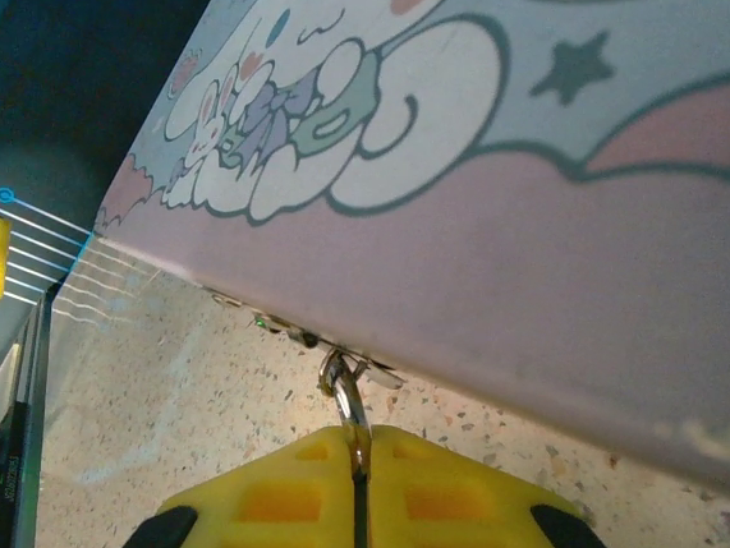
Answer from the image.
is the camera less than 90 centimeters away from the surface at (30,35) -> Yes
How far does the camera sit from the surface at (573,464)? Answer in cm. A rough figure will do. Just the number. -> 10
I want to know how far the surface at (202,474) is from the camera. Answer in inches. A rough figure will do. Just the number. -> 7
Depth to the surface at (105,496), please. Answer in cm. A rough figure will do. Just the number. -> 24
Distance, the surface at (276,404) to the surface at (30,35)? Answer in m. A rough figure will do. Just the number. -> 0.56
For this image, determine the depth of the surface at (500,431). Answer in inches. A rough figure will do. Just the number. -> 4
